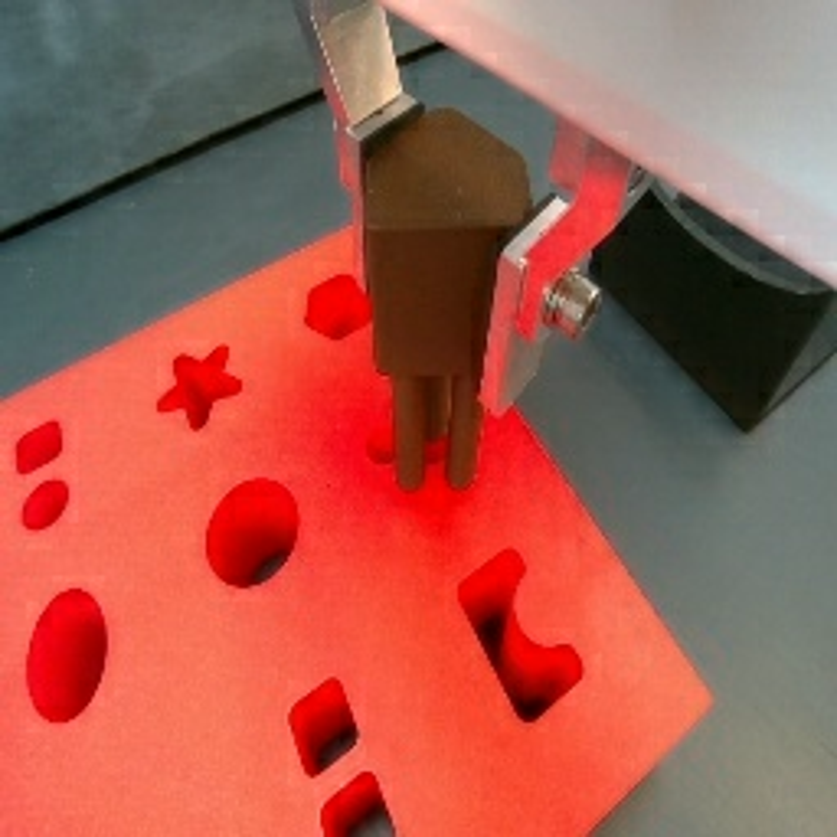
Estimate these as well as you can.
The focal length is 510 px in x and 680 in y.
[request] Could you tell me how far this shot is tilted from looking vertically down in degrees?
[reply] 38
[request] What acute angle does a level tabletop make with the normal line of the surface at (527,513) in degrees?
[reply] 90
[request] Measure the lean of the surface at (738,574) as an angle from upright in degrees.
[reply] 90
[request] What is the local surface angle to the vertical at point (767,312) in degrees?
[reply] 0
